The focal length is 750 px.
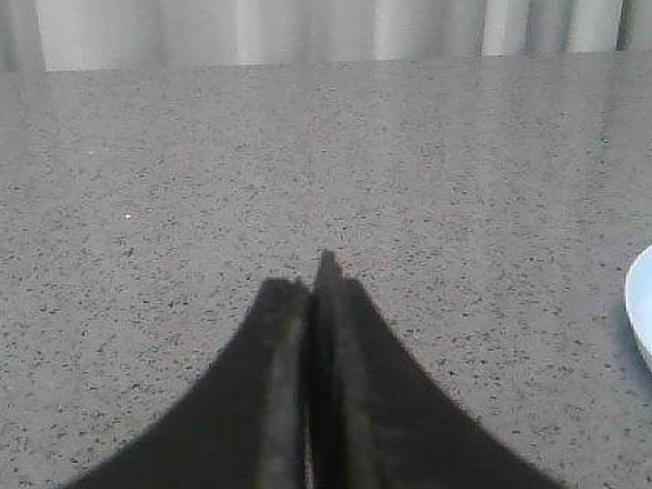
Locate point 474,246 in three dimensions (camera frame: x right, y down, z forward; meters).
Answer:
(0.085, 0.001, 0.436)

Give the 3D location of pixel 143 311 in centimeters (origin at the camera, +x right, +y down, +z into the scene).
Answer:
(-9.3, 3.4, 38.9)

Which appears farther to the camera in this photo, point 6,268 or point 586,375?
point 6,268

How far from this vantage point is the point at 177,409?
8.1 centimetres

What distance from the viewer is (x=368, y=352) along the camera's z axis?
9.5 centimetres

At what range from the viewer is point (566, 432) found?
0.321 m

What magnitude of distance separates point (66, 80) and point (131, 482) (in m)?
0.664

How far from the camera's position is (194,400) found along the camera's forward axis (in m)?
0.083

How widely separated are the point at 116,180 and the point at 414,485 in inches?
18.41

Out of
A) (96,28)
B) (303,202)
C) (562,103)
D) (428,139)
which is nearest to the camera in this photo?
(303,202)

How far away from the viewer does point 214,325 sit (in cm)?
37.9

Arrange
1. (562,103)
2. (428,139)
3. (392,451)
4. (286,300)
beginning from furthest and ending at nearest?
(562,103) → (428,139) → (286,300) → (392,451)

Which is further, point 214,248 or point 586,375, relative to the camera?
point 214,248

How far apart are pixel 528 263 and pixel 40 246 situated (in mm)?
278

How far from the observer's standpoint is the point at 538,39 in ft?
2.407

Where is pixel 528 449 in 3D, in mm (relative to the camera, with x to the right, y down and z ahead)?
(80, 80, 313)

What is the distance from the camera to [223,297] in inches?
15.63

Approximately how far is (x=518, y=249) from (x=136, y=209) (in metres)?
0.235

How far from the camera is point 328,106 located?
619 mm

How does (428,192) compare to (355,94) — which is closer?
(428,192)

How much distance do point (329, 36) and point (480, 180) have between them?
28.0 cm

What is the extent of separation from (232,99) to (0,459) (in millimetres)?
387

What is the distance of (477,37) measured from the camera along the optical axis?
0.731 meters
